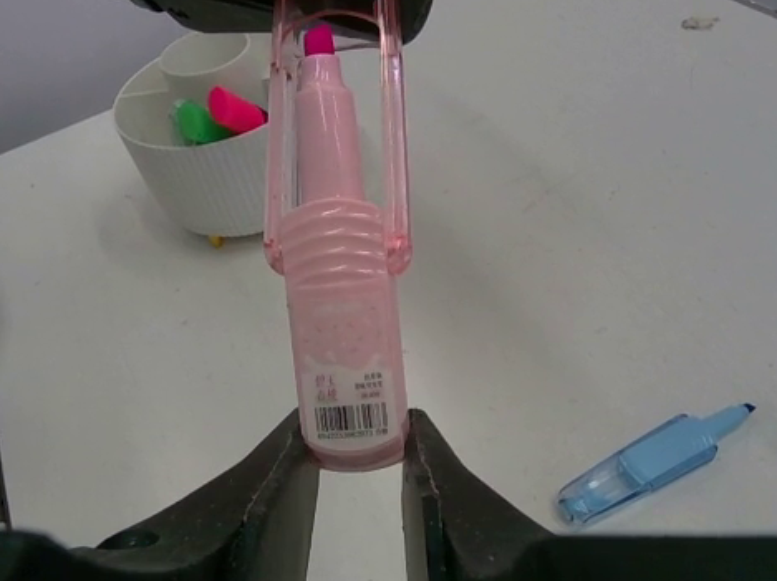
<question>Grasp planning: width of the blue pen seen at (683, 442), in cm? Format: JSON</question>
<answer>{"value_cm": 2.5}</answer>
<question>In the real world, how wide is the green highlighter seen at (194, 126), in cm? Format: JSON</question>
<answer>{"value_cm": 3.0}</answer>
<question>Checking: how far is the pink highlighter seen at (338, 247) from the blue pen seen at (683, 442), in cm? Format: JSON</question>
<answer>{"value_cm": 26.4}</answer>
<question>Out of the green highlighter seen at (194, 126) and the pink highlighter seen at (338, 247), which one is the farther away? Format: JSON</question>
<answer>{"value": "green highlighter"}</answer>
